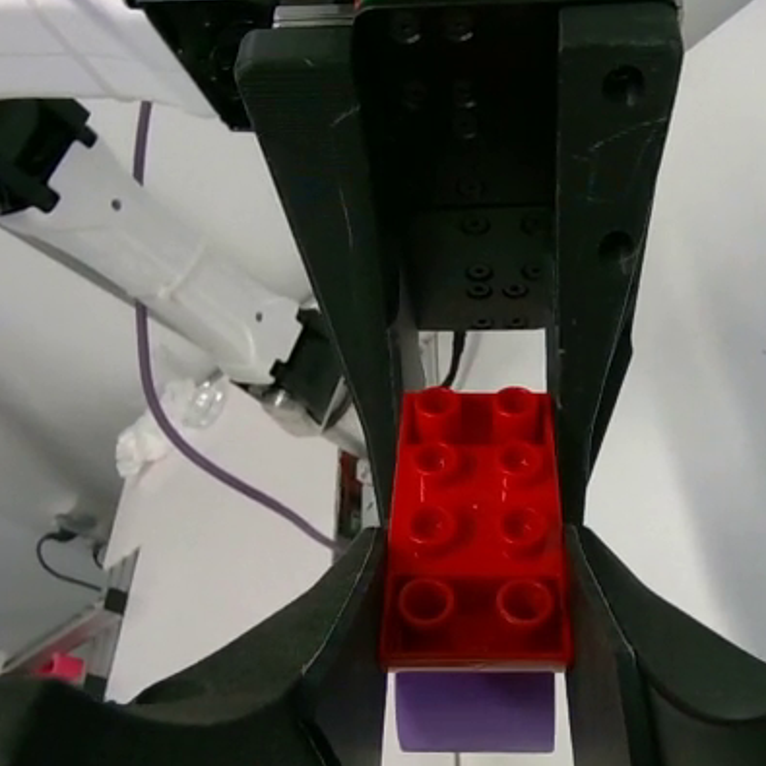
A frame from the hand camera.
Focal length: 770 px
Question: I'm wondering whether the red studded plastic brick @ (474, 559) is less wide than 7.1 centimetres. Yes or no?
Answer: yes

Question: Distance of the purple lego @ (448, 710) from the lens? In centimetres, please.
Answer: Close to 13.3 centimetres.

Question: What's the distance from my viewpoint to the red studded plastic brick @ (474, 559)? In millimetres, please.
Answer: Roughly 131 millimetres.

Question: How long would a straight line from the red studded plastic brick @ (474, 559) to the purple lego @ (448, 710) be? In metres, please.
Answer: roughly 0.027 metres

